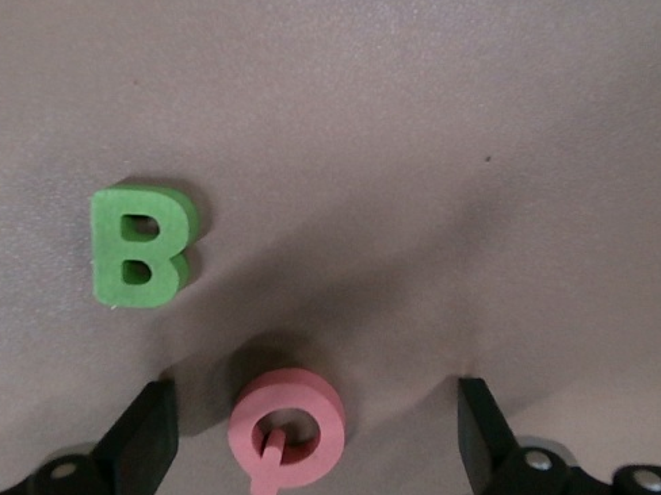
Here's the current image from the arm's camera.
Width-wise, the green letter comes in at 1 inch.
